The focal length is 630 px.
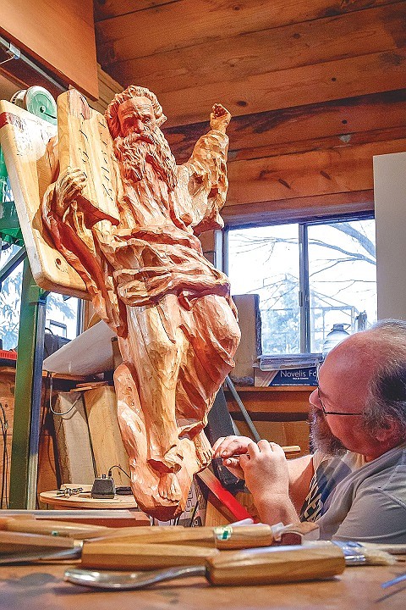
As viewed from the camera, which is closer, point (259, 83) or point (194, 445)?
point (194, 445)

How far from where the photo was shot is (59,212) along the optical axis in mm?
1141

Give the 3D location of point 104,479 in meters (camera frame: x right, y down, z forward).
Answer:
(-0.27, 0.47, 1.72)

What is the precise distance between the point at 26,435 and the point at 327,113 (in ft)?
6.95

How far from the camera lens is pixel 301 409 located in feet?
8.91

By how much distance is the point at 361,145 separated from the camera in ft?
9.30

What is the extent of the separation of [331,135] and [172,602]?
2.73 meters

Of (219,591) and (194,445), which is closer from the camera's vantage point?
(219,591)

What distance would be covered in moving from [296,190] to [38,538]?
259cm

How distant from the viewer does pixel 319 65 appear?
262cm

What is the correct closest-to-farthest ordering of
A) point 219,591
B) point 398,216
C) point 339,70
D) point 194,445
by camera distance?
point 219,591 → point 194,445 → point 398,216 → point 339,70

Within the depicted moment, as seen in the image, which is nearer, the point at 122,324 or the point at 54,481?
the point at 122,324

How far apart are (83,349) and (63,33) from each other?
43.9 inches

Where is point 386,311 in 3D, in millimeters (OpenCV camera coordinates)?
(582, 20, 2002)

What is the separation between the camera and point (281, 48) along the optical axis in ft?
8.52

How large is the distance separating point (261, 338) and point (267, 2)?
4.69ft

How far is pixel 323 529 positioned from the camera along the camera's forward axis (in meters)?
1.03

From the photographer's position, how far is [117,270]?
3.83ft

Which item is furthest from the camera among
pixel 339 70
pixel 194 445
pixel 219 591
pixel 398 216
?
pixel 339 70

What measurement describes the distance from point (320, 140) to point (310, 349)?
96cm

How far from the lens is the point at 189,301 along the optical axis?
3.96ft

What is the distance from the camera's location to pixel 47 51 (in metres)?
2.01

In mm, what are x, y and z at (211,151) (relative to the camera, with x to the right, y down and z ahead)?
(21, -364, 1502)
